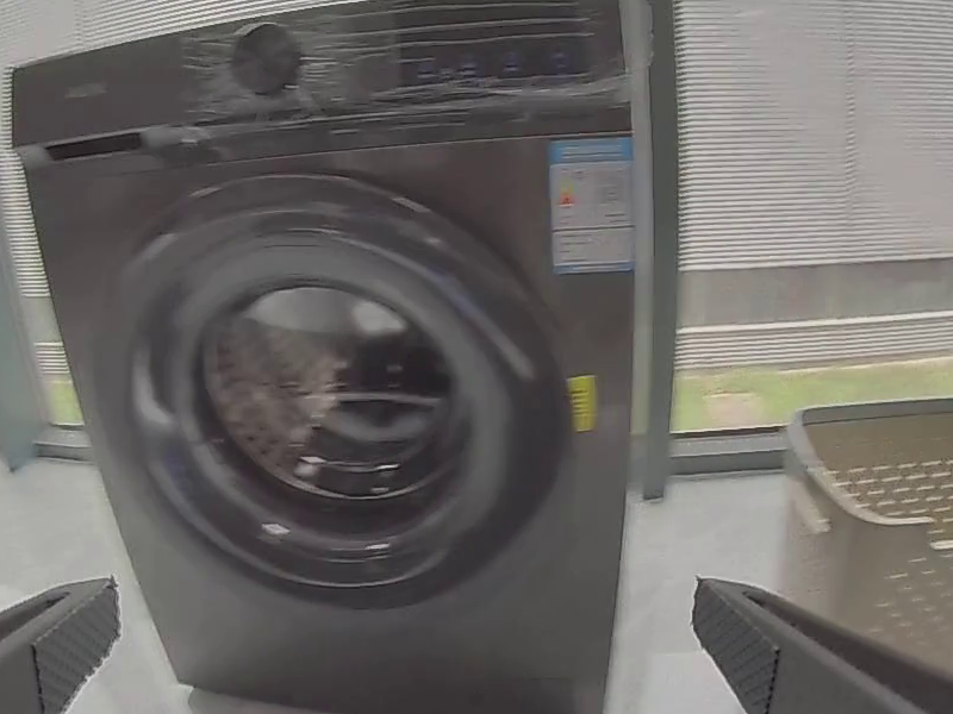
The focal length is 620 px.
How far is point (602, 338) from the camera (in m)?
0.52
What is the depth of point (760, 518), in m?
0.99
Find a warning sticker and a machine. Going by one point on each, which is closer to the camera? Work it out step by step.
Warning sticker: at (591, 176), depth: about 48.1 cm
Machine: at (336, 246), depth: about 53.4 cm
Depths: 48.1 < 53.4
Answer: warning sticker
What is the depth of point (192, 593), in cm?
68.9
